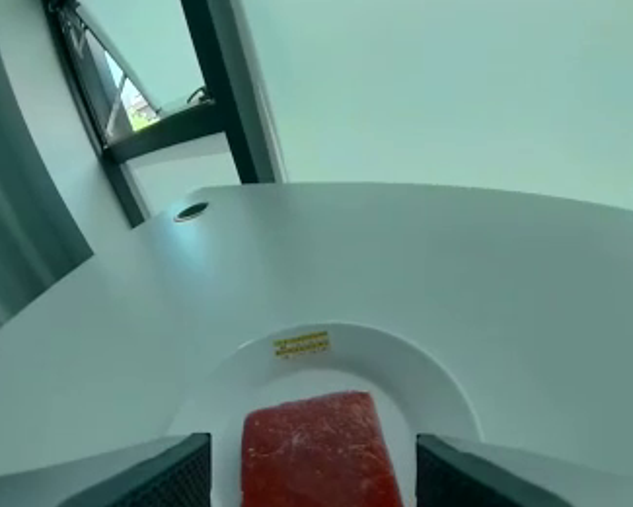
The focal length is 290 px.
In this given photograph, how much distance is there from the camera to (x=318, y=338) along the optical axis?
166 mm

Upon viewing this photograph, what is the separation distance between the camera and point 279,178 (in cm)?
90.4

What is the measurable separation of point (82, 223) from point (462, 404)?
1557mm

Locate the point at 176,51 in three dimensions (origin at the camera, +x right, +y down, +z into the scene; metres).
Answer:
(-0.523, -0.789, 0.966)

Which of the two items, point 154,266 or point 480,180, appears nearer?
point 154,266

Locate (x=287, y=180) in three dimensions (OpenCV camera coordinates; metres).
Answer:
(-0.090, -0.229, 0.909)

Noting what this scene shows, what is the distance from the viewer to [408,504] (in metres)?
0.090

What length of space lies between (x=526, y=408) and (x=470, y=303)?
0.079m

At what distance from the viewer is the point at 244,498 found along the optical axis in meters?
0.094

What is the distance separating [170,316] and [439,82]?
65.5cm

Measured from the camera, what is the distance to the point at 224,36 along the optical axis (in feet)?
2.159

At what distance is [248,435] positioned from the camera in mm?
119

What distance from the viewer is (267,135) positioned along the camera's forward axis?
32.78 inches

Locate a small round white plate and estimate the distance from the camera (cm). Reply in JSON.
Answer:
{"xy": [320, 355], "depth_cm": 16.0}

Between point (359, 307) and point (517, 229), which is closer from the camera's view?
point (359, 307)

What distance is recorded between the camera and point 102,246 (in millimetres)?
1238

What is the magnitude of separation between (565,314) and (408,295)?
10.6 centimetres

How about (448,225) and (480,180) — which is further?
(480,180)
